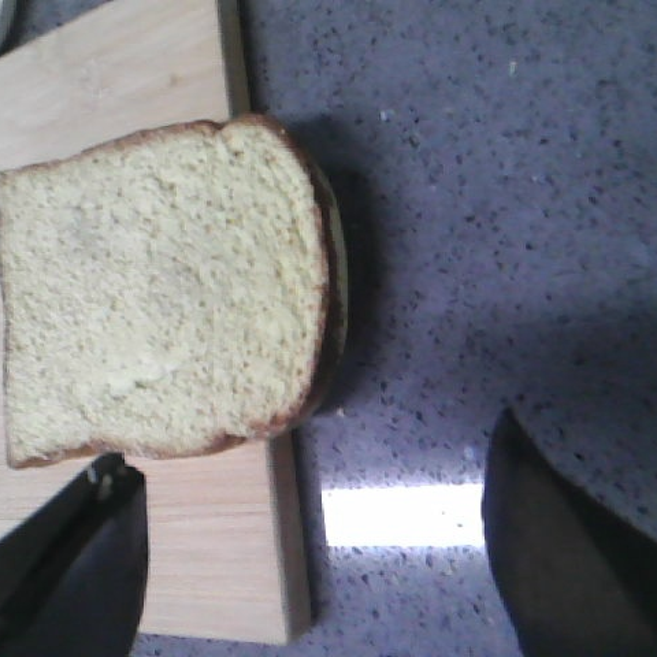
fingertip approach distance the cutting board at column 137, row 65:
0.18 meters
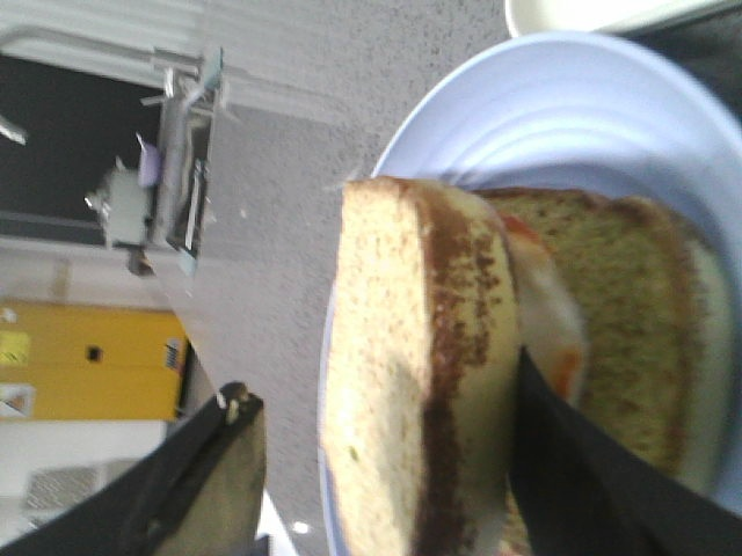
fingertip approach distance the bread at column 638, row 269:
0.03 meters
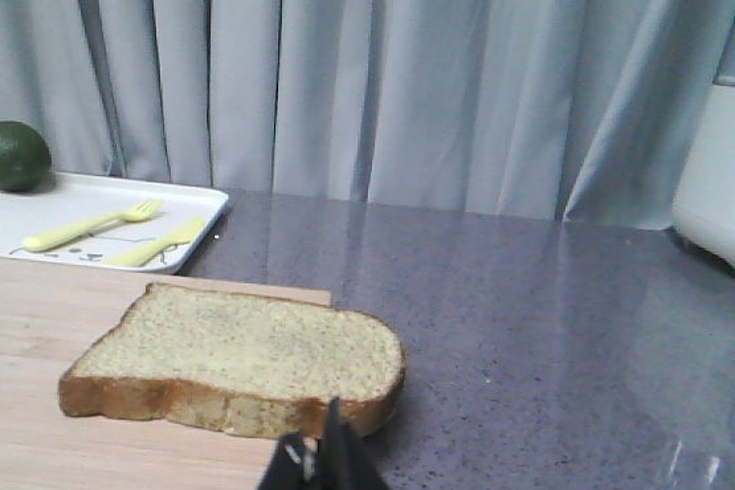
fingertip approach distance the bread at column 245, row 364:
0.16 meters
